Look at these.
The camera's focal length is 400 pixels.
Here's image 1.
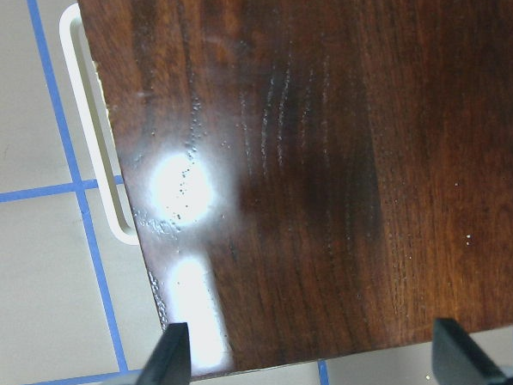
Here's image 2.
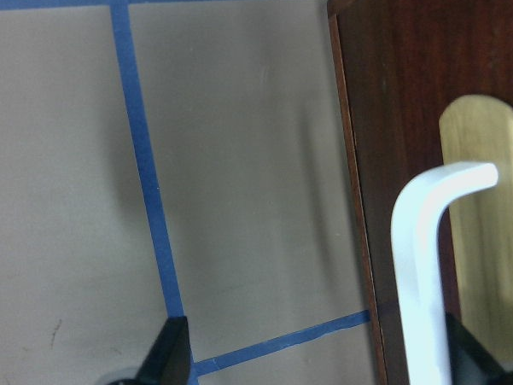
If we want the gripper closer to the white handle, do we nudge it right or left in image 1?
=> left
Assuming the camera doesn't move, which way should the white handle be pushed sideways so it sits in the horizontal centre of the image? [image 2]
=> left
